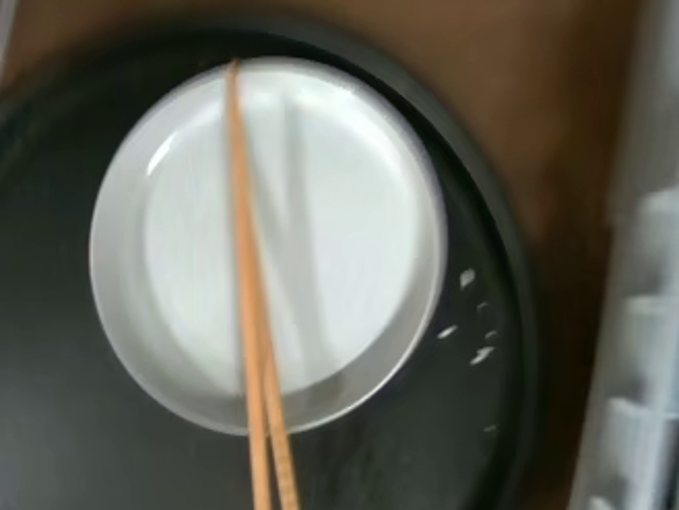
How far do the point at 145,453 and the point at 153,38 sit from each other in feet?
0.75

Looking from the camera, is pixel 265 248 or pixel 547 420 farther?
pixel 265 248

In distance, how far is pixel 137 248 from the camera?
0.37 meters

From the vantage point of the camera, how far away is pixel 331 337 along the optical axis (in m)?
0.34

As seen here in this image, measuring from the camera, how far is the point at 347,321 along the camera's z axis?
13.49 inches

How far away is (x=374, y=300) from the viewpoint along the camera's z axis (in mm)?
340

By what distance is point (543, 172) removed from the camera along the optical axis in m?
0.34

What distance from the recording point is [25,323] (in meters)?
0.39

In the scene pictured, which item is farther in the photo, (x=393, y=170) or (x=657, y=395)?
(x=393, y=170)

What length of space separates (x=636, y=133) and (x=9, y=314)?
0.35 m

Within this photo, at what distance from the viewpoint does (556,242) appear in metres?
0.33

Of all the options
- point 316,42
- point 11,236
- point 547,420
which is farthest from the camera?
point 11,236

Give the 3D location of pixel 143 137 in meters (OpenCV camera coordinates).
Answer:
(-0.105, -0.062, 0.358)

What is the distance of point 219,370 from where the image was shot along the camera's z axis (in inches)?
13.91

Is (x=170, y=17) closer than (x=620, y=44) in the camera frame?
No

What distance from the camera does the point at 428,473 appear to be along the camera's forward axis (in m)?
0.33

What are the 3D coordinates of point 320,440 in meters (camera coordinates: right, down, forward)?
(-0.010, 0.097, 0.343)

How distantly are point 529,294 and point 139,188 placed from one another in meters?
0.21

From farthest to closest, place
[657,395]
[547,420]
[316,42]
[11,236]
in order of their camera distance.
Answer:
[11,236] > [316,42] > [547,420] > [657,395]

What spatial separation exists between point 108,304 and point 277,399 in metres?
0.11

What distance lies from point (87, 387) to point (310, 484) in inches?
5.50

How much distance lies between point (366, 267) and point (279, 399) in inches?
3.13

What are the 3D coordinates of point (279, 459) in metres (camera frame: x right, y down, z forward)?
(-0.029, 0.098, 0.315)
